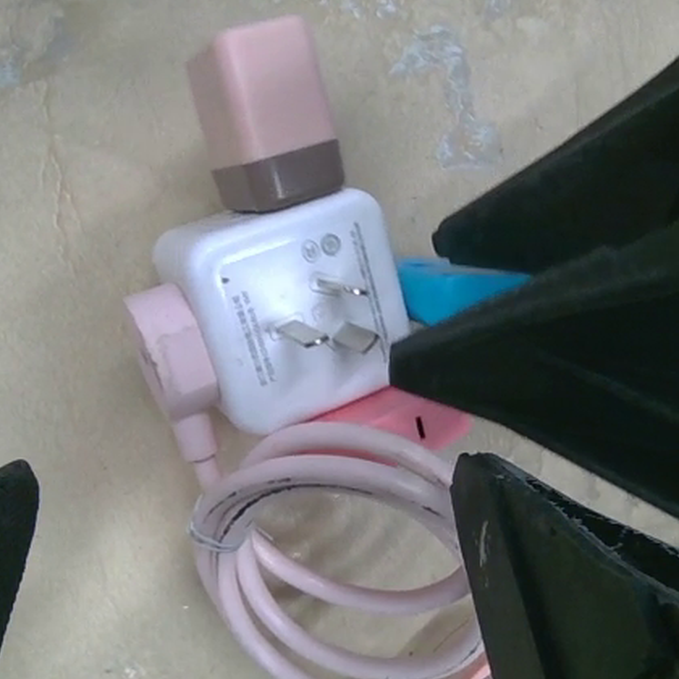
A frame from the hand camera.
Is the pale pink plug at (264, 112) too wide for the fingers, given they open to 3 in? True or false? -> False.
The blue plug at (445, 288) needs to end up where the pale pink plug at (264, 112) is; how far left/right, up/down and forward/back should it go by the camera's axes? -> Left: 1.9 in; up: 1.7 in; back: 0.6 in.
